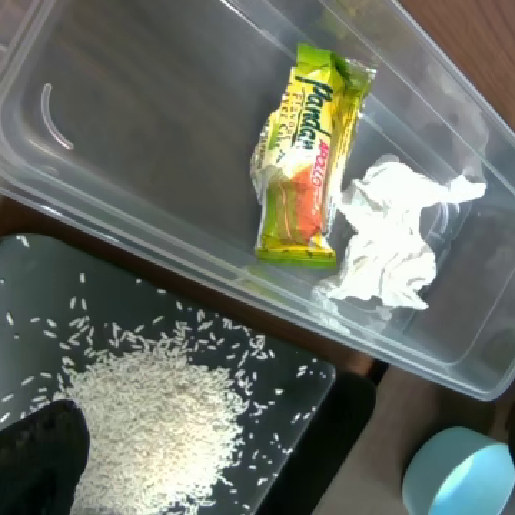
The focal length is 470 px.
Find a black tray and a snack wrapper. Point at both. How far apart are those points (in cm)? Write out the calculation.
Black tray: pixel (19, 281), depth ~ 23.7 cm
Snack wrapper: pixel (305, 145), depth ~ 24.9 cm
Offset in the image plane ~ 16.4 cm
Depth offset = 24.9 - 23.7 = 1.2 cm
Total distance = sqrt(offset in the image plane**2 + depth offset**2) = sqrt(16.4**2 + 1.2**2) = 16.4 cm
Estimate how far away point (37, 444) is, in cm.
7.8
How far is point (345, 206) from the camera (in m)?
0.29
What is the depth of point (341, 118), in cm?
25.0
